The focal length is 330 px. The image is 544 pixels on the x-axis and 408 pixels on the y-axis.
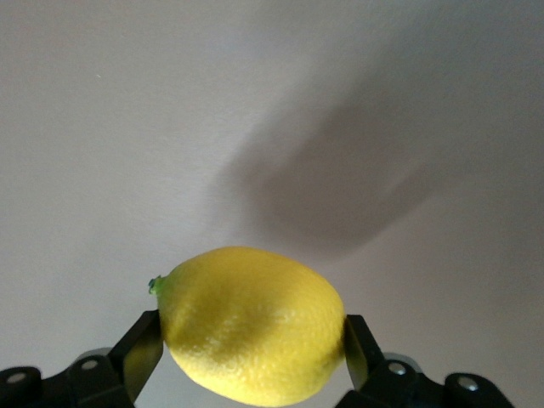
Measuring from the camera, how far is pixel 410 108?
0.646 feet

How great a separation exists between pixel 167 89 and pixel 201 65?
0.088ft

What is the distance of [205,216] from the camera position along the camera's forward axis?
0.231 metres

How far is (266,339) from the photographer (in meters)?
0.121

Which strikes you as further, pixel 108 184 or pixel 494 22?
pixel 108 184

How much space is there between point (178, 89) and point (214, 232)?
0.320 ft

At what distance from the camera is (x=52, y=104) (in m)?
0.216

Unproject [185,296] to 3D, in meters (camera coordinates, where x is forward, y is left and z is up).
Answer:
(0.132, 0.036, -0.036)

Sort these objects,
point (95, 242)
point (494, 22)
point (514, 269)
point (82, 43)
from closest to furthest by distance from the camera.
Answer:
point (494, 22), point (82, 43), point (514, 269), point (95, 242)

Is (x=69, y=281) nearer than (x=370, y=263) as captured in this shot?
No

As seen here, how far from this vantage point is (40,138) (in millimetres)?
224

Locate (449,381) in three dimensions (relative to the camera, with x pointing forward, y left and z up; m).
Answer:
(0.099, -0.053, -0.053)

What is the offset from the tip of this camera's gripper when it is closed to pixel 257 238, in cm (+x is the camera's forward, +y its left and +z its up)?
(6.8, 0.1, 4.1)

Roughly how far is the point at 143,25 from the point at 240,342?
0.188 m

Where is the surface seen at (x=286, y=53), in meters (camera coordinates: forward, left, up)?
(0.194, -0.007, 0.091)

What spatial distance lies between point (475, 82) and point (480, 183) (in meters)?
0.061

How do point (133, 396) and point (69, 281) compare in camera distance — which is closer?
point (133, 396)

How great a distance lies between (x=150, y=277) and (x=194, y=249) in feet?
0.146

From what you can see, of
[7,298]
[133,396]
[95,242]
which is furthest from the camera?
[7,298]

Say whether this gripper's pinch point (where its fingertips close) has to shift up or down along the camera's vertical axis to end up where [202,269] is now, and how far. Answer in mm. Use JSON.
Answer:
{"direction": "up", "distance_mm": 37}

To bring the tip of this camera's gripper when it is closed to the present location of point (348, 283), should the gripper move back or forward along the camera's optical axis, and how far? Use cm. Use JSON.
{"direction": "forward", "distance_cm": 7.3}

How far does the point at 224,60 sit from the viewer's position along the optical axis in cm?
19.8

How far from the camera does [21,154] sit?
0.751 ft

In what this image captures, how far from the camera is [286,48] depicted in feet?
0.633

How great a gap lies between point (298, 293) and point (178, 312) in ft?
0.159

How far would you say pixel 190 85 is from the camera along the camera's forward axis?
8.04 inches

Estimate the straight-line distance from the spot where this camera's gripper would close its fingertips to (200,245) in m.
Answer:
0.093
